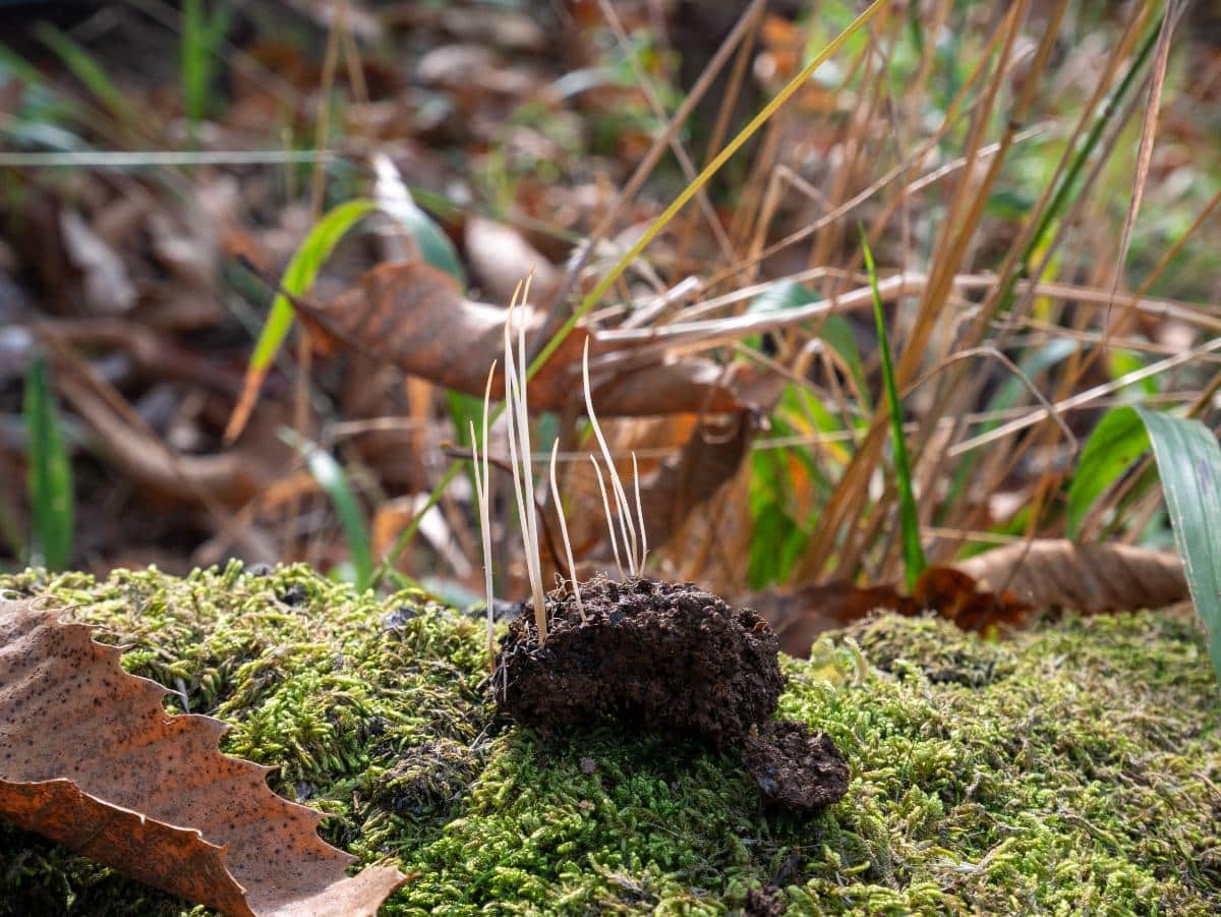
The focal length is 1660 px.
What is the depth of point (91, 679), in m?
0.255
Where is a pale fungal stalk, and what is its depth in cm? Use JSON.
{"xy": [523, 465], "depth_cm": 27.0}
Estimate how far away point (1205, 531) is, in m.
0.294
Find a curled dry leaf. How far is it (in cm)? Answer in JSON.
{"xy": [472, 341], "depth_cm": 36.5}
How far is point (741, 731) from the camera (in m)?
0.260
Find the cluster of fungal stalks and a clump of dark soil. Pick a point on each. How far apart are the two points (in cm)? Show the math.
Cluster of fungal stalks: pixel (525, 478), depth ≈ 25.8 cm
Clump of dark soil: pixel (666, 680), depth ≈ 26.1 cm
Difference in the image plane ≈ 3.9 cm
Depth difference = 26.1 − 25.8 = 0.3 cm
Distance = √(difference in the image plane² + depth difference²) = √(3.9² + 0.3²) = 3.9 cm
